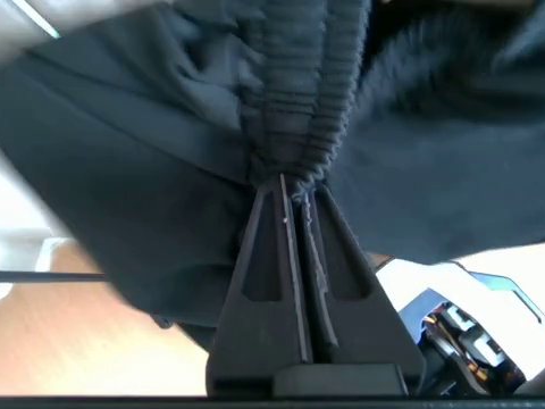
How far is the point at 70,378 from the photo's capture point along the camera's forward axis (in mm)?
1121

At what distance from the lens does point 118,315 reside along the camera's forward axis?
1.153m

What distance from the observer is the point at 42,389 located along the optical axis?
1.123 metres

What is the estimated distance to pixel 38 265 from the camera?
1.190 m

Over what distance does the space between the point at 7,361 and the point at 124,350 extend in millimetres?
391

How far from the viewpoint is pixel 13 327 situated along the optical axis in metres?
1.170

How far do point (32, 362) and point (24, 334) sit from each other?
9.4 cm

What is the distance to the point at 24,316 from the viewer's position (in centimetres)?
117.6

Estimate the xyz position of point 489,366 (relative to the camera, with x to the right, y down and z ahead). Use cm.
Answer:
(53.2, 39.7, 90.6)

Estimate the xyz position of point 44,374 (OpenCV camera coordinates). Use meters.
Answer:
(-0.714, 0.533, 1.130)

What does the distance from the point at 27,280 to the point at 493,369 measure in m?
1.069

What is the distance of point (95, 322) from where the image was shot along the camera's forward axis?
115.4 centimetres

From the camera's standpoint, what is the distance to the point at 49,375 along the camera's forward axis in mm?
1128

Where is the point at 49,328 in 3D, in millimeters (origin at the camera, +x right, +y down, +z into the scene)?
(-717, 400, 1161)

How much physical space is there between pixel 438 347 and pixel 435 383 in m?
0.082

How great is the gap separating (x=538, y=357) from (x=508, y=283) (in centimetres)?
16.8

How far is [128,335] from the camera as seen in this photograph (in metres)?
1.136
